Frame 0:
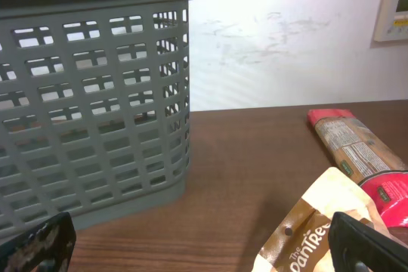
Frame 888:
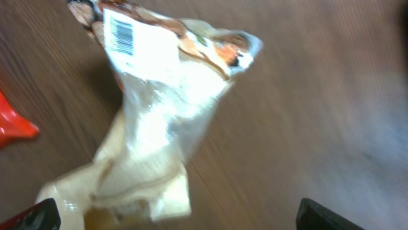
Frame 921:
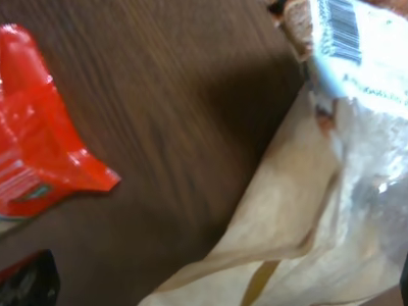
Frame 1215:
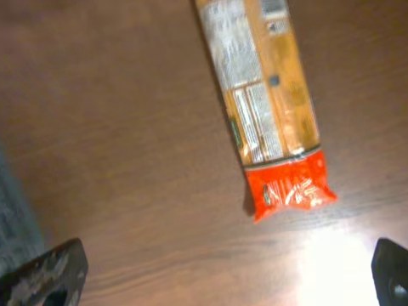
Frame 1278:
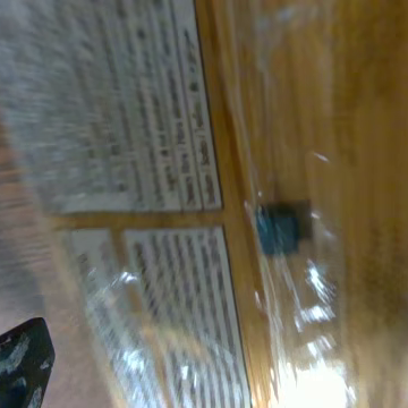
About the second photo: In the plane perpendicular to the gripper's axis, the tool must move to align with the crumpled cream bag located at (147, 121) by 0.022 m to the left and 0.012 m up.
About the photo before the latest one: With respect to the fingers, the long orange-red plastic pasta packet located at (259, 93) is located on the right.
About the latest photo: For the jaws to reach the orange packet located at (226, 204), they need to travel 0.003 m to the left, 0.046 m up and 0.017 m back.
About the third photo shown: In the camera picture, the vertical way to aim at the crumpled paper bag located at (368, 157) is up.
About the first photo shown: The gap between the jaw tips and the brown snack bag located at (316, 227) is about 0.166 m.
